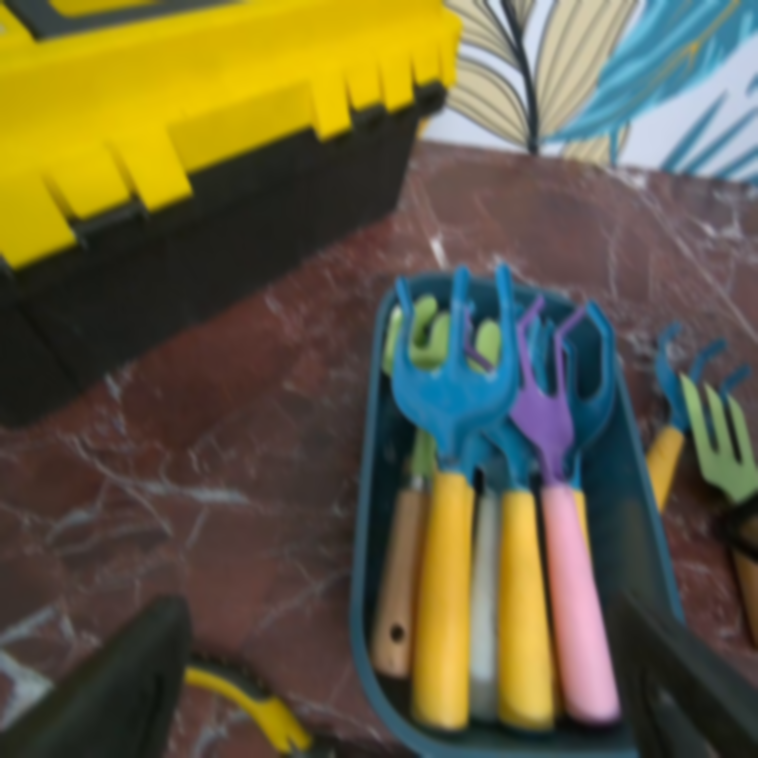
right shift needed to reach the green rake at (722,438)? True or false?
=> True
